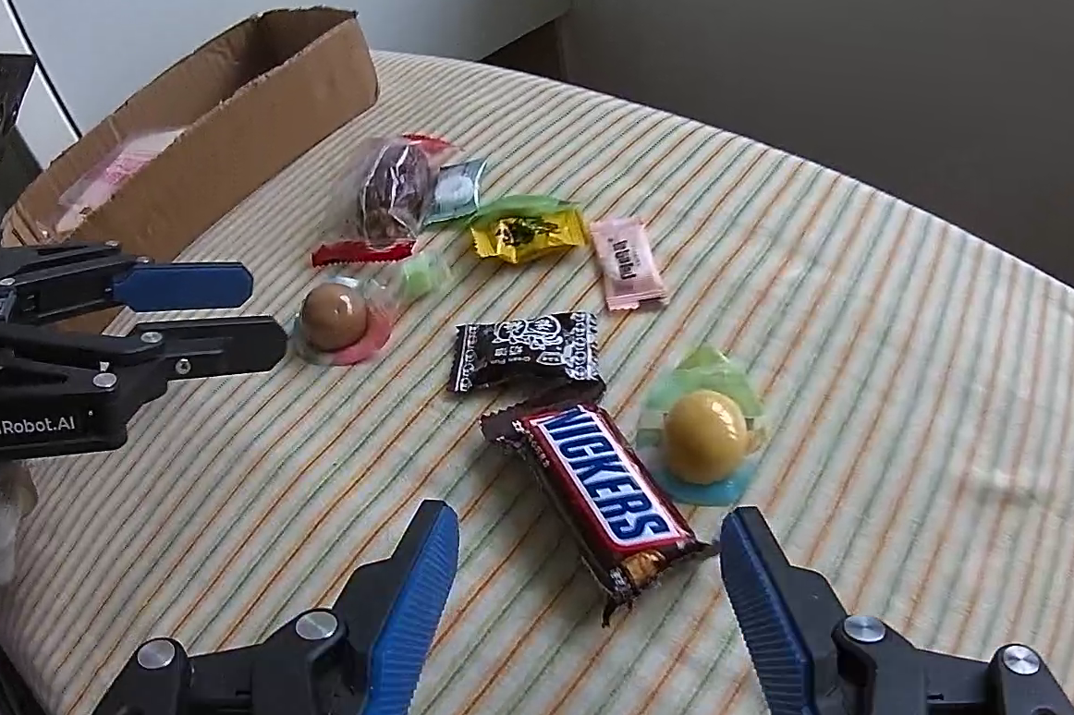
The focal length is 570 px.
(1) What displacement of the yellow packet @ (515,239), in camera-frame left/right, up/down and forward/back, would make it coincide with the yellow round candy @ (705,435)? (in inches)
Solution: 2.4 inches to the right, 2.8 inches down, 2.4 inches back
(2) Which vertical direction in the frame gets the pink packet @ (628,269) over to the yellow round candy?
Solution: down
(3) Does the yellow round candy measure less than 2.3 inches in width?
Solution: yes
